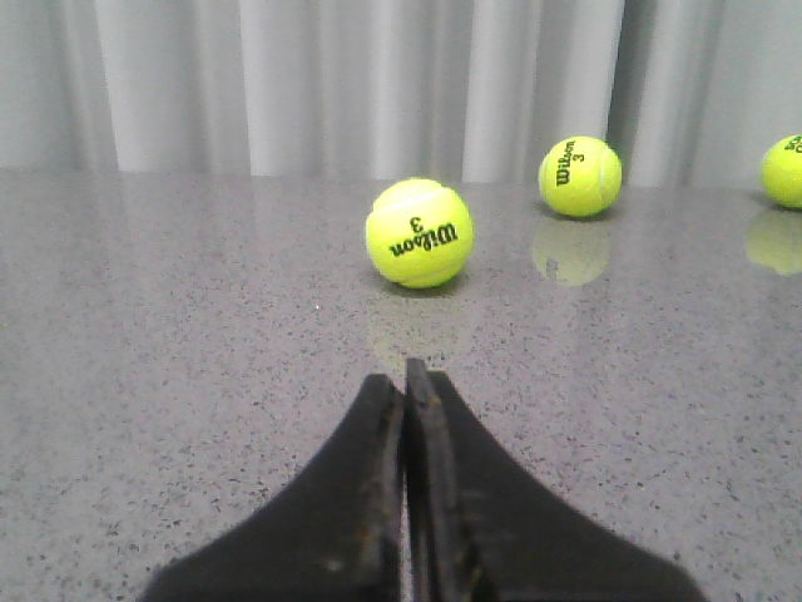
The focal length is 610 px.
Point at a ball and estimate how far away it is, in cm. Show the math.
Position in the image: (420, 233)
Endpoints: (419, 178), (419, 287)
Size in pixels = 287 - 178 = 109 px
Actual size ~ 6.8 cm
Depth = focal length * actual size / size in pixels = 610 * 6.8 / 109 = 38.1 cm
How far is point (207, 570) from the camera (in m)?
0.059
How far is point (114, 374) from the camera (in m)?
0.301
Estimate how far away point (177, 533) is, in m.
0.209
